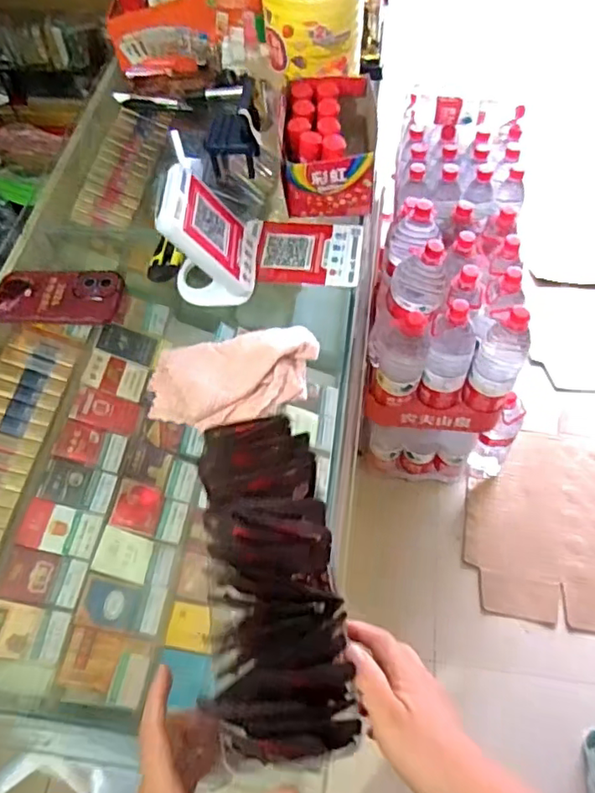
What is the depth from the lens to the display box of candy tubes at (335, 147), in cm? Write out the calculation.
Edge pixels: (331, 77), (327, 218)
Actual span across the view ≈ 19.8 cm
Span in the image = √((331 - 327)² + (218 - 77)²) = 141 px
Focal length ≈ 570 px
Distance = focal length · actual span / span in the image = 570 · 19.8 / 141 = 80.0 cm
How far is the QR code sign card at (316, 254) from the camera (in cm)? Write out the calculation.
Edge pixels: (258, 251), (361, 257)
Actual span across the view ≈ 14.0 cm
Span in the image = √((361 - 258)² + (257 - 251)²) = 103 px
Distance = focal length · actual span / span in the image = 570 · 14.0 / 103 = 77.5 cm
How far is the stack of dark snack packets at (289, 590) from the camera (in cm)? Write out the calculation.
Edge pixels: (239, 422), (293, 763)
Actual span across the view ≈ 28.2 cm
Span in the image = √((293 - 239)² + (763 - 422)²) = 345 px
Distance = focal length · actual span / span in the image = 570 · 28.2 / 345 = 46.6 cm
